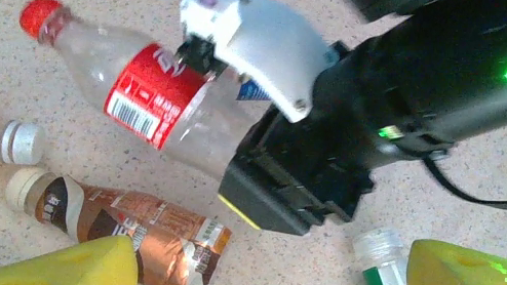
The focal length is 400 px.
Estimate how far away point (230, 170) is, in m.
0.211
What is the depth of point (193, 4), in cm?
18.2
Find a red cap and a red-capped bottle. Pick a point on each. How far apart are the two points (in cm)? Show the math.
Red cap: pixel (42, 6), depth ≈ 26.7 cm
Red-capped bottle: pixel (128, 77), depth ≈ 24.8 cm
Offset in the image plane ≈ 8.2 cm
Depth offset = 26.7 − 24.8 = 1.9 cm
Distance = √(offset in the image plane² + depth offset²) = √(8.2² + 1.9²) = 8.4 cm
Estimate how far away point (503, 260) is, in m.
0.077
